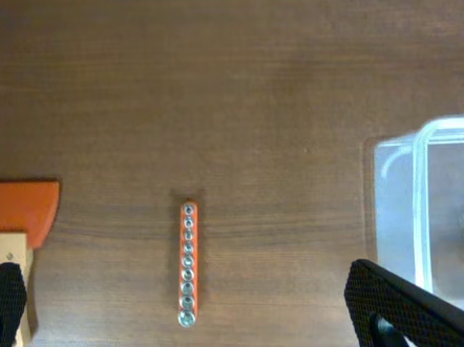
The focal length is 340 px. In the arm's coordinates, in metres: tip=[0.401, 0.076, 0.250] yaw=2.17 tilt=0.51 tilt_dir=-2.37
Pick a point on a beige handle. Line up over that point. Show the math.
Beige handle: pixel (13, 252)
Where the gripper would land: (210, 204)
Gap right in the picture ~ -0.203 m
Gap up in the picture ~ -0.051 m
Picture right, in the arm's axes = (cos(yaw), sin(yaw)) = (cos(2.17), sin(2.17)) = (-0.564, 0.826)
Picture up, in the arm's axes = (-sin(yaw), cos(yaw)) = (-0.826, -0.564)
Move = gap right * picture right + gap up * picture up = -0.203 * (-0.564, 0.826) + (-0.051) * (-0.826, -0.564) = (0.157, -0.139) m
New position = tip + move = (0.401, 0.076) + (0.157, -0.139) = (0.558, -0.063) m
Length of the move = sqrt(0.157**2 + (-0.139)**2) = 0.210 m
Lined up before moving (within 0.02 m)? 0.210 >= 0.02, so no
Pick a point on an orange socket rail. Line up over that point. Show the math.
Orange socket rail: pixel (188, 296)
Where the gripper would land: (210, 204)
Gap right in the picture ~ -0.021 m
Gap up in the picture ~ -0.089 m
Picture right, in the arm's axes = (cos(yaw), sin(yaw)) = (cos(2.17), sin(2.17)) = (-0.564, 0.826)
Picture up, in the arm's axes = (-sin(yaw), cos(yaw)) = (-0.826, -0.564)
Move = gap right * picture right + gap up * picture up = -0.021 * (-0.564, 0.826) + (-0.089) * (-0.826, -0.564) = (0.085, 0.033) m
New position = tip + move = (0.401, 0.076) + (0.085, 0.033) = (0.486, 0.109) m
Length of the move = sqrt(0.085**2 + 0.033**2) = 0.091 m
Lined up before moving (within 0.02 m)? 0.091 >= 0.02, so no
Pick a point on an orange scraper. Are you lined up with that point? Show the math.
Orange scraper: pixel (15, 205)
Where the gripper would land: (210, 204)
Gap right in the picture ~ -0.207 m
Gap up in the picture ~ -0.004 m
Picture right, in the arm's axes = (cos(yaw), sin(yaw)) = (cos(2.17), sin(2.17)) = (-0.564, 0.826)
Picture up, in the arm's axes = (-sin(yaw), cos(yaw)) = (-0.826, -0.564)
Move = gap right * picture right + gap up * picture up = -0.207 * (-0.564, 0.826) + (-0.004) * (-0.826, -0.564) = (0.120, -0.169) m
New position = tip + move = (0.401, 0.076) + (0.120, -0.169) = (0.521, -0.093) m
Length of the move = sqrt(0.120**2 + (-0.169)**2) = 0.207 m
Lined up (within 0.02 m)? 0.207 >= 0.02, so no
